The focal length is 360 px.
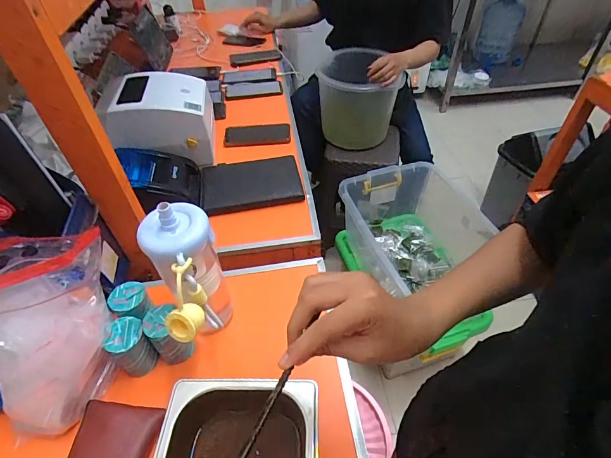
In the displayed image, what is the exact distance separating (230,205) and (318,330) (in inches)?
20.12

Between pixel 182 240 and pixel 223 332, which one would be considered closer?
pixel 182 240

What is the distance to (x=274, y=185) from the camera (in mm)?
756

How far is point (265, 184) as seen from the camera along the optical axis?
758 mm

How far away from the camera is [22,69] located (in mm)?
408

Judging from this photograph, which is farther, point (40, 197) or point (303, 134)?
point (303, 134)

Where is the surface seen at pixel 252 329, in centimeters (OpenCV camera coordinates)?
(-8.3, 15.8, 56.8)

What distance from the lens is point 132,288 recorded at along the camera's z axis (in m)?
0.52

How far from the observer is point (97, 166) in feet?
1.67

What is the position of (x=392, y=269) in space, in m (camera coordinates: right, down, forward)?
(0.296, 0.138, 1.223)

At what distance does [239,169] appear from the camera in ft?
2.61

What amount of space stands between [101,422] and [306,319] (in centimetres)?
35.2

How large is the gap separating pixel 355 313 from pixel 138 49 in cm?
128.2

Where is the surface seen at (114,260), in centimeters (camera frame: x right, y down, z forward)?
(-31.8, 5.3, 60.1)

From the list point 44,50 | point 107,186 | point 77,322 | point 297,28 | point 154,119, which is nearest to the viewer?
point 44,50

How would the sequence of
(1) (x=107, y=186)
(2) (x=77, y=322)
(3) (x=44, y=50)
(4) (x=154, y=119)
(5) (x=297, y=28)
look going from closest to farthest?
(3) (x=44, y=50) → (2) (x=77, y=322) → (1) (x=107, y=186) → (4) (x=154, y=119) → (5) (x=297, y=28)

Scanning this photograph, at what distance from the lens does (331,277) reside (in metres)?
0.29

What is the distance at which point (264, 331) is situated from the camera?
0.57m

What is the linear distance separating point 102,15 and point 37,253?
1334 millimetres

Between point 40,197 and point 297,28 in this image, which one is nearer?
point 40,197

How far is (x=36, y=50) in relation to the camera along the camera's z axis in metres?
0.40

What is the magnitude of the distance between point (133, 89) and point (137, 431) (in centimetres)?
69.6

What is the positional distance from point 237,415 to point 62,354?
0.22m
